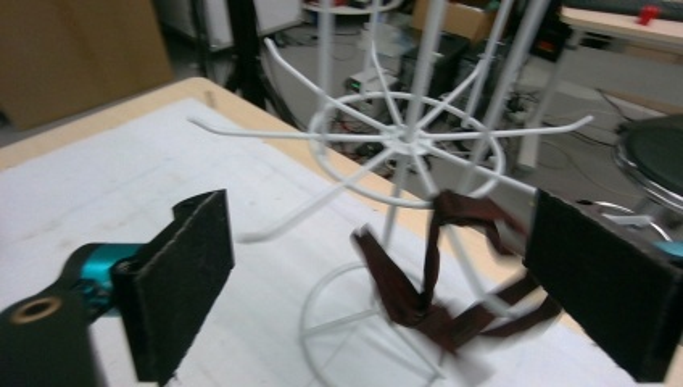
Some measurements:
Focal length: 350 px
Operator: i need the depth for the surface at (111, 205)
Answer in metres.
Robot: 0.41 m
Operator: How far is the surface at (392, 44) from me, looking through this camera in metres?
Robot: 2.35 m
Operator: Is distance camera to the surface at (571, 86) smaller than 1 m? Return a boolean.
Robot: false
